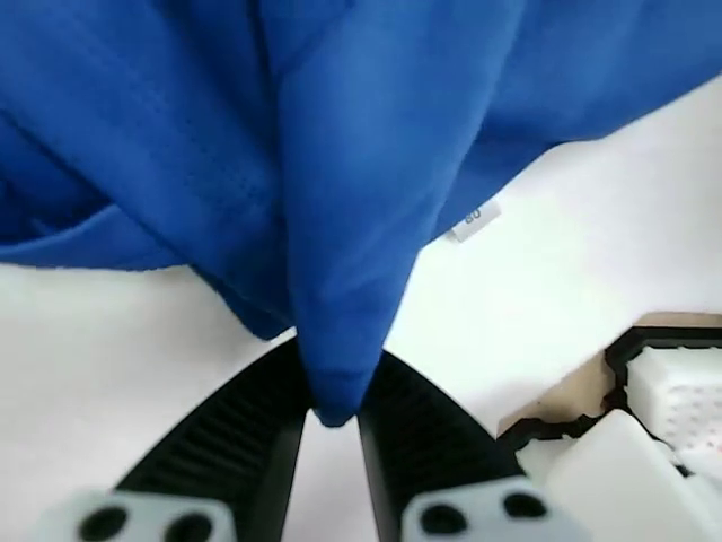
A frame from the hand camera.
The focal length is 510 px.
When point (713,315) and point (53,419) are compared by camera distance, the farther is point (713,315).
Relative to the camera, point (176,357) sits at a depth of 15.1 cm.
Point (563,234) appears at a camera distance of 15.6 cm.
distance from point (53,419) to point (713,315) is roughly 22.9 cm
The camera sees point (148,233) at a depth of 11.9 cm.
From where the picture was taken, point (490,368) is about 18.1 cm away.
